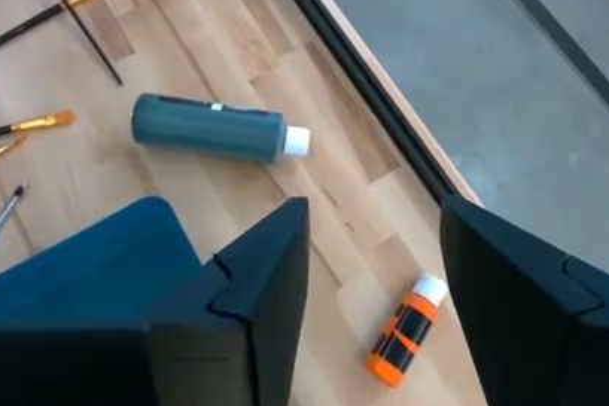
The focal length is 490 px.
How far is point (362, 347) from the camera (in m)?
0.437
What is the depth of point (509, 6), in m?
1.768
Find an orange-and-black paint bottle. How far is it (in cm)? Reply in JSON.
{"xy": [396, 345], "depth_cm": 41.2}
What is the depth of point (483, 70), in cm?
163.6
